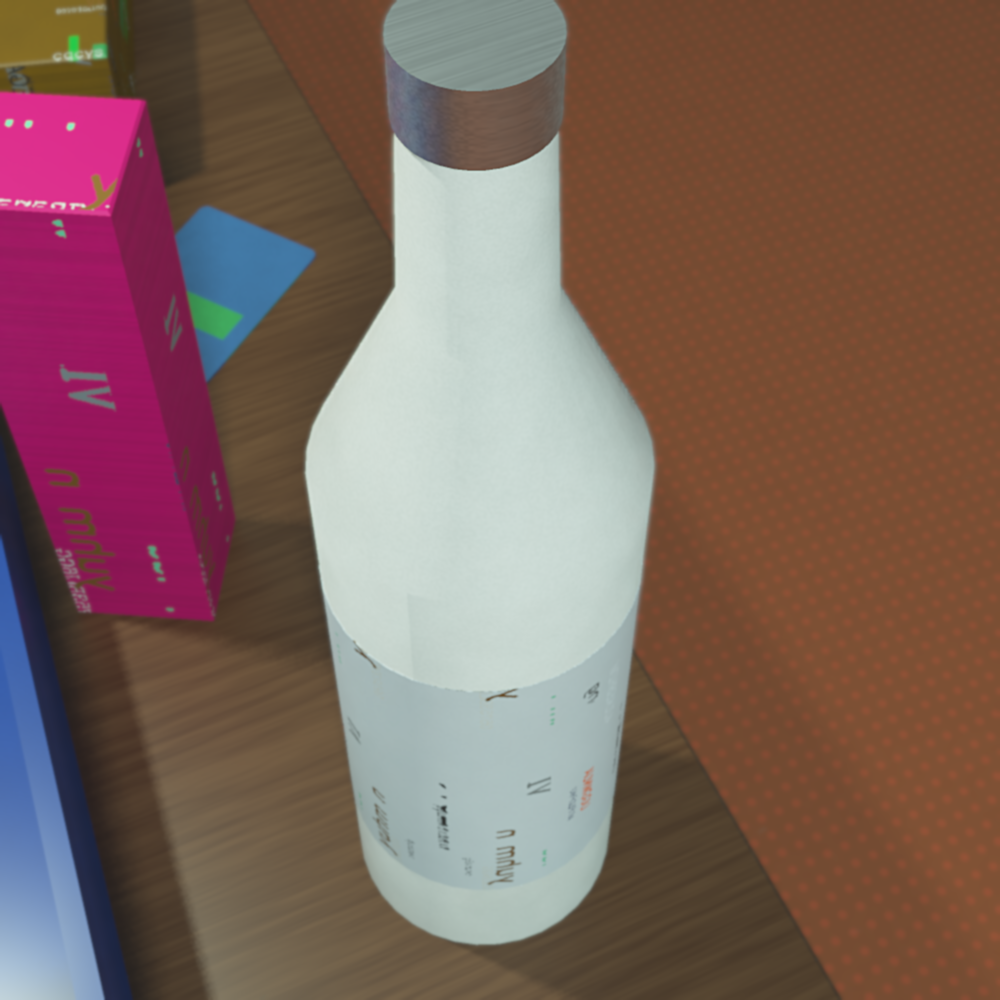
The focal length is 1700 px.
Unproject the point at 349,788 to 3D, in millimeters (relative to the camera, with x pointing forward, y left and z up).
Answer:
(527, 47, -90)

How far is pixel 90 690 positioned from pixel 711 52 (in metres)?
1.477

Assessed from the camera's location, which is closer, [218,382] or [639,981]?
[639,981]

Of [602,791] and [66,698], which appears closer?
[602,791]

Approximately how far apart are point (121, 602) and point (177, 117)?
0.804ft

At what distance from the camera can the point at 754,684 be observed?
4.595 feet

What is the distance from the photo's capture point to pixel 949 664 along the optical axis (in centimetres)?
141.2

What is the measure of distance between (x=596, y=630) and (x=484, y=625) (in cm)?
3.2

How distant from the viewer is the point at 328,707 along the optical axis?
54.4 centimetres

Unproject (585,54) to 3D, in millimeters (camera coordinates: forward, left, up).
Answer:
(1865, -94, 490)

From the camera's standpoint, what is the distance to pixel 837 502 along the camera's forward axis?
1509 millimetres

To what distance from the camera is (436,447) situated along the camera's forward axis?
0.330 metres

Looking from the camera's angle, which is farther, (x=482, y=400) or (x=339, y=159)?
(x=339, y=159)

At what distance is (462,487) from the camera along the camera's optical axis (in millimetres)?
333

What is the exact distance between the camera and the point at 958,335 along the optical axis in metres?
1.625

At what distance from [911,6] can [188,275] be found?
146.8 centimetres

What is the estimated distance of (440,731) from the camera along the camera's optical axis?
394 mm
